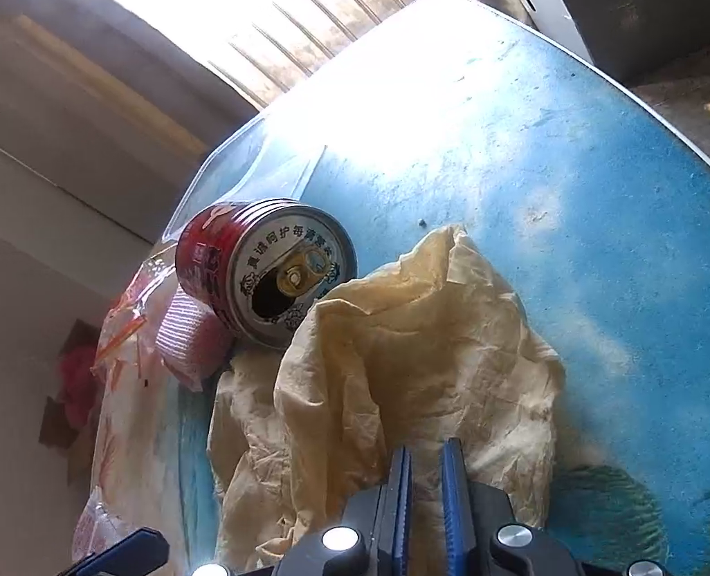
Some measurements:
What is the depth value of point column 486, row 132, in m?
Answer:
0.193
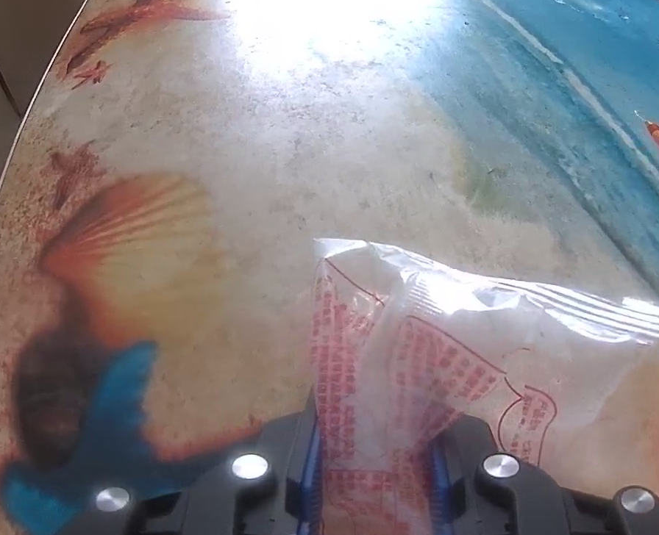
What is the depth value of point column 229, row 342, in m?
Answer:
0.144
